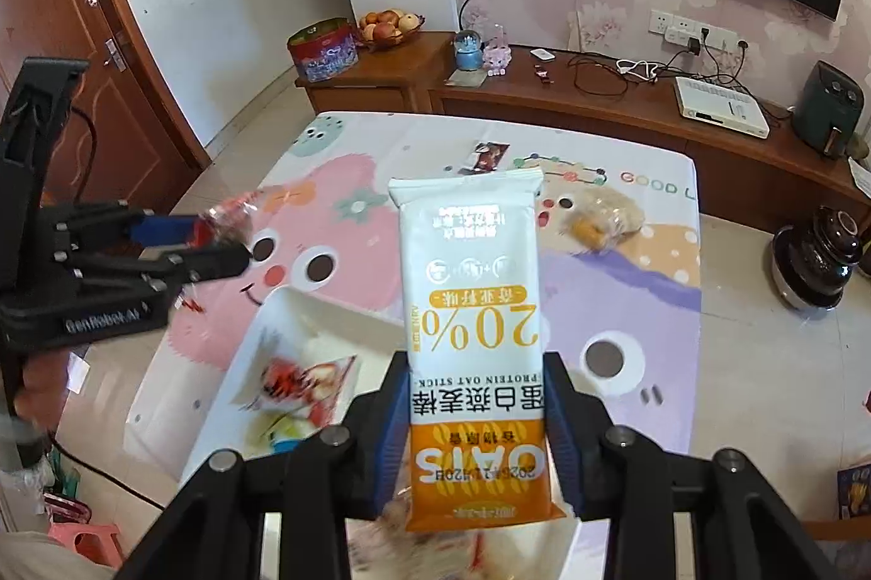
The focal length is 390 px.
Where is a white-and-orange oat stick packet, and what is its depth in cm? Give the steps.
Pixel: (469, 233)
Endpoints: (408, 354), (541, 346)
Apparent size = √((541 - 408)² + (354 - 346)²) = 133 px
Real size ≈ 3.9 cm
Distance = focal length · real size / apparent size = 390 · 3.9 / 133 = 11.4 cm
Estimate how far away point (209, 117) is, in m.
1.772
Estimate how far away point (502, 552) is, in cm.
24.1
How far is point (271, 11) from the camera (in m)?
1.856
